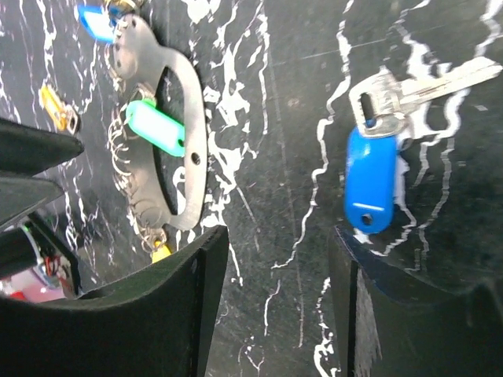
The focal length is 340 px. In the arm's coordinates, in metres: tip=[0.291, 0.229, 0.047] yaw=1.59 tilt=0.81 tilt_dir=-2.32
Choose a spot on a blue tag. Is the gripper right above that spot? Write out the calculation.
Blue tag: at (372, 152)
Spot straight below the gripper: (316, 209)
Error right in the picture ≈ 0.030 m
Error up in the picture ≈ 0.034 m
Picture right, in the arm's axes = (cos(yaw), sin(yaw)) = (cos(1.59), sin(1.59)) = (-0.019, 1.000)
Picture up, in the arm's axes = (-sin(yaw), cos(yaw)) = (-1.000, -0.019)
Move = error right × picture right + error up × picture up = 0.030 × (-0.019, 1.000) + 0.034 × (-1.000, -0.019) = (-0.035, 0.029) m
New position = tip + move = (0.291, 0.229) + (-0.035, 0.029) = (0.256, 0.258) m
Distance to move = √((-0.035)² + 0.029²) = 0.045 m
Lined up (within 0.02 m)? 0.045 ≥ 0.02, so no
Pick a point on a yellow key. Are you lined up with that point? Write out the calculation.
Yellow key: at (63, 114)
Spot straight below the gripper: (316, 209)
Error right in the picture ≈ -0.269 m
Error up in the picture ≈ 0.030 m
Picture right, in the arm's axes = (cos(yaw), sin(yaw)) = (cos(1.59), sin(1.59)) = (-0.019, 1.000)
Picture up, in the arm's axes = (-sin(yaw), cos(yaw)) = (-1.000, -0.019)
Move = error right × picture right + error up × picture up = -0.269 × (-0.019, 1.000) + 0.030 × (-1.000, -0.019) = (-0.025, -0.270) m
New position = tip + move = (0.291, 0.229) + (-0.025, -0.270) = (0.266, -0.041) m
Distance to move = √((-0.025)² + (-0.270)²) = 0.271 m
Lined up (within 0.02 m)? 0.271 ≥ 0.02, so no
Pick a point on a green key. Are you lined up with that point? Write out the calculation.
Green key: at (152, 125)
Spot straight below the gripper: (316, 209)
Error right in the picture ≈ -0.118 m
Error up in the picture ≈ 0.033 m
Picture right, in the arm's axes = (cos(yaw), sin(yaw)) = (cos(1.59), sin(1.59)) = (-0.019, 1.000)
Picture up, in the arm's axes = (-sin(yaw), cos(yaw)) = (-1.000, -0.019)
Move = error right × picture right + error up × picture up = -0.118 × (-0.019, 1.000) + 0.033 × (-1.000, -0.019) = (-0.031, -0.119) m
New position = tip + move = (0.291, 0.229) + (-0.031, -0.119) = (0.260, 0.110) m
Distance to move = √((-0.031)² + (-0.119)²) = 0.123 m
Lined up (within 0.02 m)? 0.123 ≥ 0.02, so no
